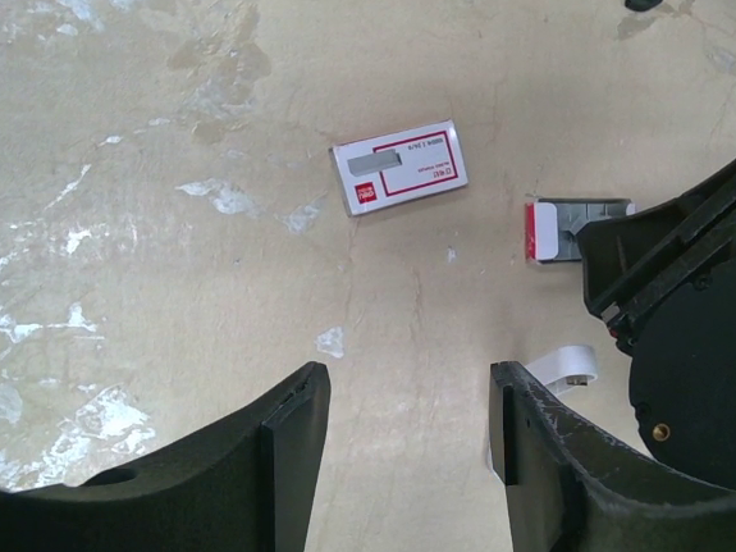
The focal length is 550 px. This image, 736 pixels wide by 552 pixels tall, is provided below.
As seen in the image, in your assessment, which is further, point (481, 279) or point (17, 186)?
point (481, 279)

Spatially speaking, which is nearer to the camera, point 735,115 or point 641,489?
point 641,489

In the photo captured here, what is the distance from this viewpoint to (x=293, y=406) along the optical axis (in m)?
0.110

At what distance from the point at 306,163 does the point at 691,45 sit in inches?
10.78

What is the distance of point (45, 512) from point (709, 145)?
1.375ft

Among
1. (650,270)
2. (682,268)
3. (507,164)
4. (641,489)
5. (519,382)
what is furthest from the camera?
(507,164)

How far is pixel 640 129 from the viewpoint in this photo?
34.2 cm

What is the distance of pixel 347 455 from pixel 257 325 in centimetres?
8.9

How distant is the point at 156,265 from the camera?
0.954 ft

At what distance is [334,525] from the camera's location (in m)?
0.315

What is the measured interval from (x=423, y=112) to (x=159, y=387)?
0.667 ft

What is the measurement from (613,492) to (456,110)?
285mm

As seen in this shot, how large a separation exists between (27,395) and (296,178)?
6.49 inches

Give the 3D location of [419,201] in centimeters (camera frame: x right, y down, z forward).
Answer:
(3.0, -4.2, 31.5)

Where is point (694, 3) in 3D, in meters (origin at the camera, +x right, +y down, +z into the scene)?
(0.221, -0.186, 0.346)

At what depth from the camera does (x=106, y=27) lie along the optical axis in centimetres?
28.2

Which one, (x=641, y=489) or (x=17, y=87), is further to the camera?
(x=17, y=87)

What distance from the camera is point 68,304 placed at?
28.4 centimetres

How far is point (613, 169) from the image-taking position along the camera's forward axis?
0.339 metres

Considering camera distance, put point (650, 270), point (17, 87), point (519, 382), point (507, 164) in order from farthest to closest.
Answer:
point (507, 164) → point (17, 87) → point (650, 270) → point (519, 382)

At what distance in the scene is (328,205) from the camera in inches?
12.03

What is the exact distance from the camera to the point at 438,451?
325mm

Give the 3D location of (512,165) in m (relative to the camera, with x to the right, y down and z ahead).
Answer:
(0.088, -0.067, 0.325)
